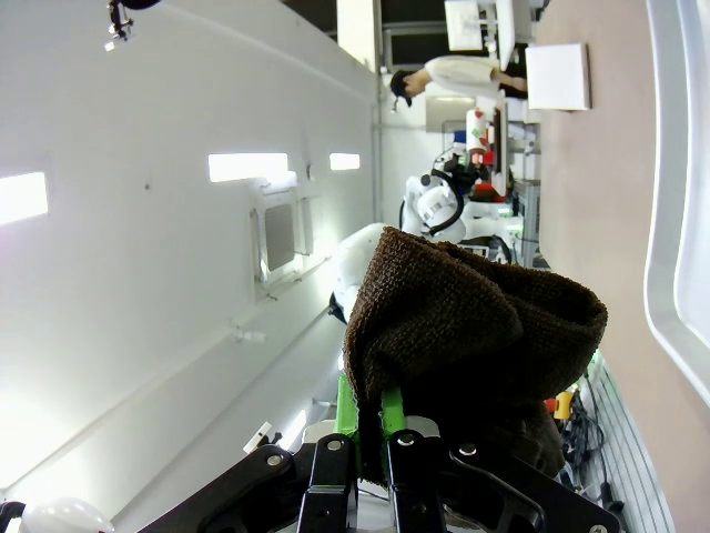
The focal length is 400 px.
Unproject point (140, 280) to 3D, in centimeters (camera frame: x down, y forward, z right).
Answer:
(3.2, 200.2, -116.9)

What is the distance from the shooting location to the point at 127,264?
191.8 cm

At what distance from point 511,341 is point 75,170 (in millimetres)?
2067

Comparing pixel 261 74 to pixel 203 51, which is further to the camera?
pixel 261 74

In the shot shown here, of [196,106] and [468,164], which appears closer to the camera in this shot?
[468,164]

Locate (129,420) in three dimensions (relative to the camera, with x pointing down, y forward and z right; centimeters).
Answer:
(78.9, 185.8, -121.8)

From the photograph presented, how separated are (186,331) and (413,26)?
220.56 inches

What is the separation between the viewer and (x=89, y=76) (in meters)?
1.54

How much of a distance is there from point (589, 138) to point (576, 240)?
0.18m

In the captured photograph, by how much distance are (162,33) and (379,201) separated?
402.7cm

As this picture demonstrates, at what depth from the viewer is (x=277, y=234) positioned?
3348 mm

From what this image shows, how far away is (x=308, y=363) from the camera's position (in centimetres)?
387.1

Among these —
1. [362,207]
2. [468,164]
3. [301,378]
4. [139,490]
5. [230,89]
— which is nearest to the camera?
[468,164]

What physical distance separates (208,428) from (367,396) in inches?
108.15

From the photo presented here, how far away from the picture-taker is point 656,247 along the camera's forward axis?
0.27 metres

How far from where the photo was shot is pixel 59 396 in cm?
148.5

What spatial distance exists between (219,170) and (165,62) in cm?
83.7

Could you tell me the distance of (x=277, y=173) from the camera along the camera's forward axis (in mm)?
3320

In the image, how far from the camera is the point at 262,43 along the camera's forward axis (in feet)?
9.53

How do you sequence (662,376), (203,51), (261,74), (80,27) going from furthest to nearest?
(261,74) > (203,51) > (80,27) > (662,376)

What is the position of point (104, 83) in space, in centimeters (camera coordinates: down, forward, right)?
(-98.0, 163.8, -128.3)

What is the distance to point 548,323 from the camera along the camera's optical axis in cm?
11.8

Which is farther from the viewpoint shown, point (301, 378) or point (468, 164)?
point (301, 378)
